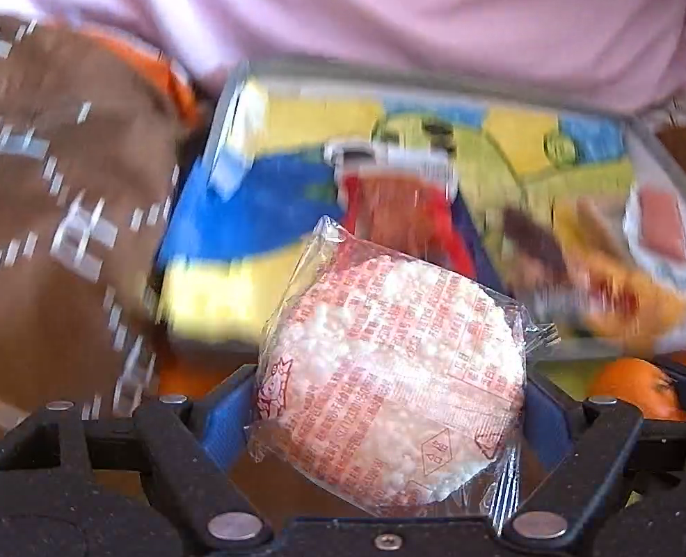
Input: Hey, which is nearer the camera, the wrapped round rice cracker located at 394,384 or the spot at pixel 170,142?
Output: the wrapped round rice cracker located at 394,384
